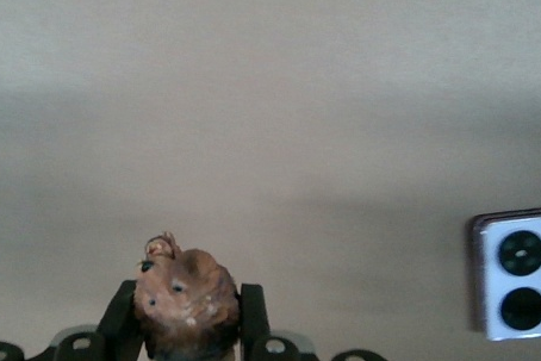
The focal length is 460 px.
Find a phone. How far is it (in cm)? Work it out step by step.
Pixel: (532, 255)
Edges: (531, 209), (539, 337)
Size in pixels = sqrt((539 - 531)^2 + (337 - 209)^2) = 128 px
Actual size ≈ 8.7 cm
Depth = focal length * actual size / size in pixels = 460 * 8.7 / 128 = 31.3 cm
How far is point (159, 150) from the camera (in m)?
0.32
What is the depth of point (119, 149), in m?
0.32
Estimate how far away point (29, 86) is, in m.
0.32
